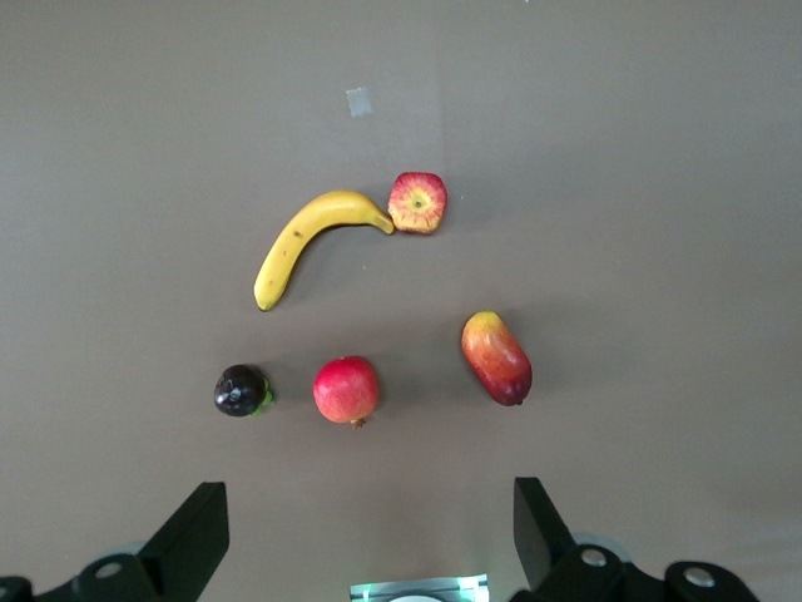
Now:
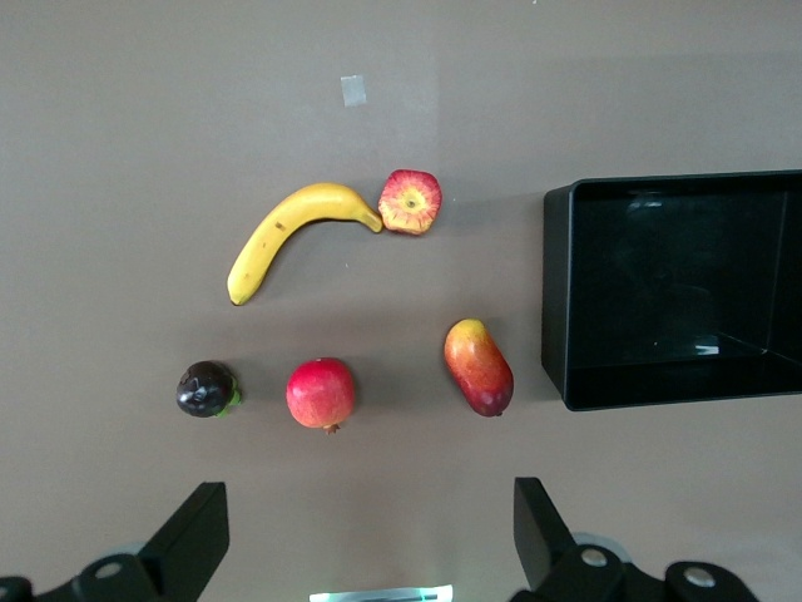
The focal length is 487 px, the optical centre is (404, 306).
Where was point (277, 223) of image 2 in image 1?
[295, 232]
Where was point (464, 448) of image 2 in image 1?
[489, 438]
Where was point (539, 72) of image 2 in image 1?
[537, 67]
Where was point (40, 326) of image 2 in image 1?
[92, 340]
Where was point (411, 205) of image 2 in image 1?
[418, 205]
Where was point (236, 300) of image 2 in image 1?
[262, 306]
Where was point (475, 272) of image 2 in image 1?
[488, 266]
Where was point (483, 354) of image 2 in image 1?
[498, 344]
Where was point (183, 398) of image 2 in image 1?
[220, 399]
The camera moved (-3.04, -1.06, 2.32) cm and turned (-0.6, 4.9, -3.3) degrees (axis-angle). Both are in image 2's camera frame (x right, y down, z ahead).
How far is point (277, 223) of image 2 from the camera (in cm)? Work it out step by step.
Same point in image 1: (295, 232)
Lens distortion: small
Without the rotation = (295, 232) rotated by (0.6, -4.9, 3.3) degrees = (255, 217)
Parallax in x = 255 − 277 = -22 px
Pixels from centre = 255 − 404 = -149 px
Depth = (focal length × move right − pixels from centre × move ahead) ÷ parallax = (487 × (-3.04) − (-149) × 2.32) ÷ (-22) = (-1480.48 − (-345.68)) ÷ (-22) = -1134.8 ÷ (-22) = 51.6 cm
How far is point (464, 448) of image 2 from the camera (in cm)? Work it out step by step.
Same point in image 1: (489, 438)
Lens distortion: small
Without the rotation = (489, 438) rotated by (0.6, -4.9, 3.3) degrees = (439, 435)
Parallax in x = 439 − 464 = -25 px
Pixels from centre = 439 − 404 = 35 px
Depth = (focal length × move right − pixels from centre × move ahead) ÷ parallax = (487 × (-3.04) − 35 × 2.32) ÷ (-25) = (-1480.48 − 81.2) ÷ (-25) = -1561.68 ÷ (-25) = 62.5 cm
